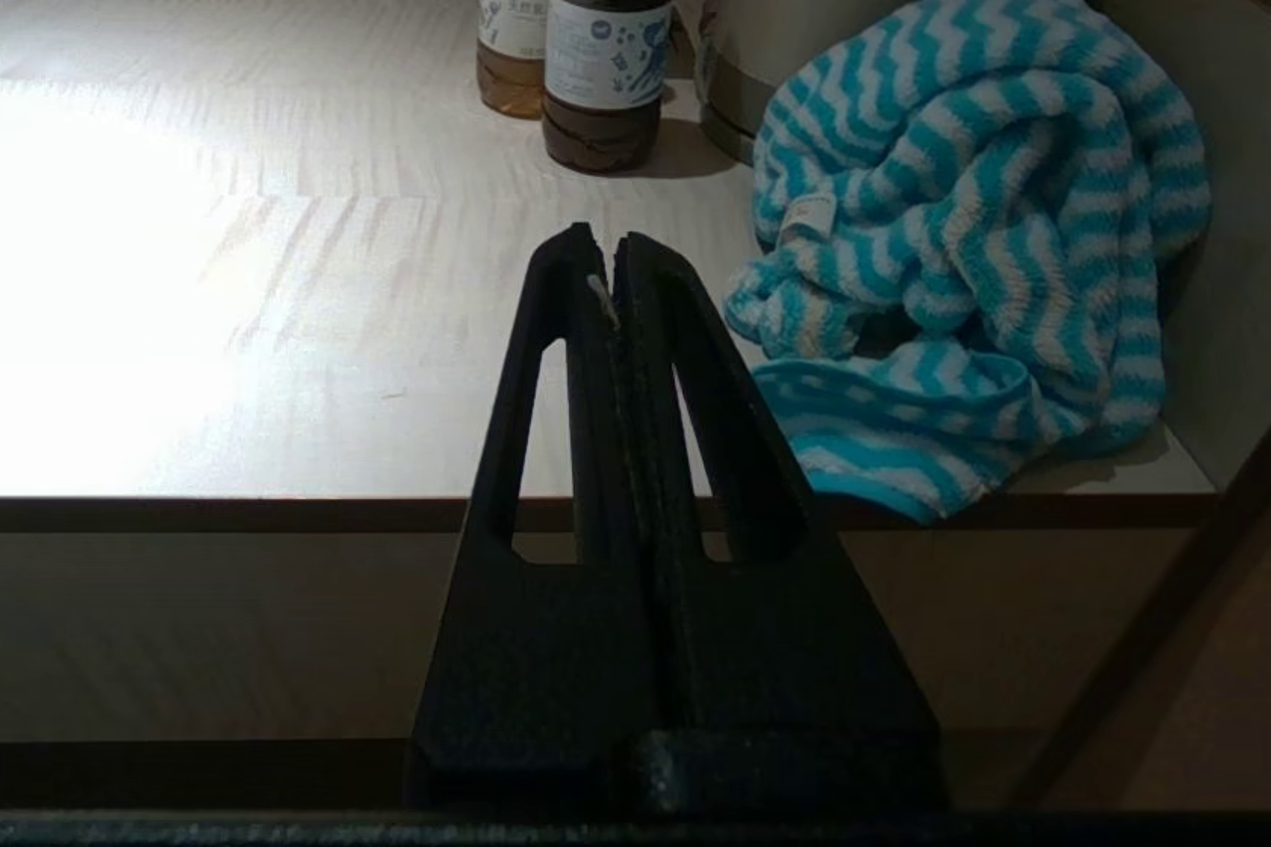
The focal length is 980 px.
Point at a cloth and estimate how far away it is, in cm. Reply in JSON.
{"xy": [982, 171], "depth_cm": 36.1}
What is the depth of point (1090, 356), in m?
0.35
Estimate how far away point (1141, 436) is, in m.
0.39
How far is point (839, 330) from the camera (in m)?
0.39
